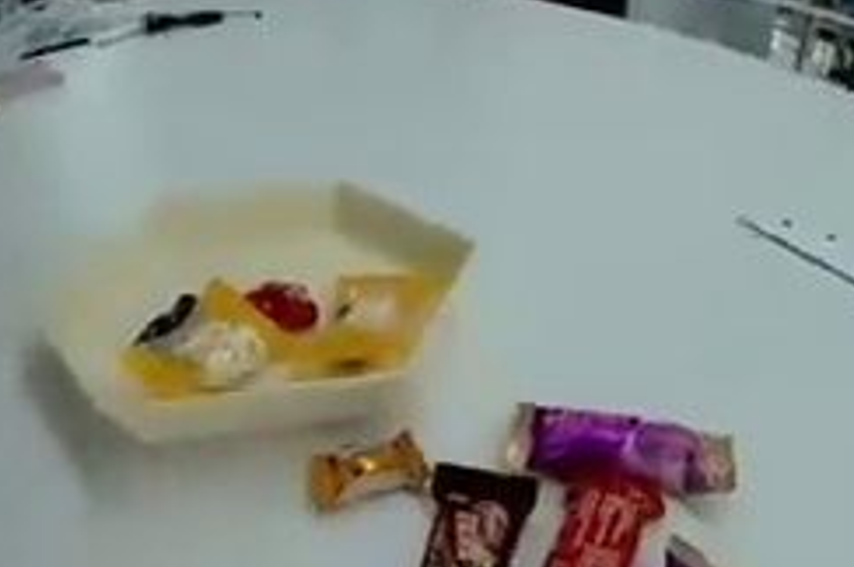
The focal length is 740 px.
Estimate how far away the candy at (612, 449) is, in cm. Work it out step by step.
True size ≈ 8.7 cm
Endpoints: (513, 434), (734, 468)
Size in pixels = √((734 - 513)² + (468 - 434)²) = 224 px
Distance from the camera = focal length × true size / size in pixels = 740 × 8.7 / 224 = 28.7 cm
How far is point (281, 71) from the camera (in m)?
0.802
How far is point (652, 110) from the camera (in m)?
0.728
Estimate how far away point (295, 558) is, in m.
0.240
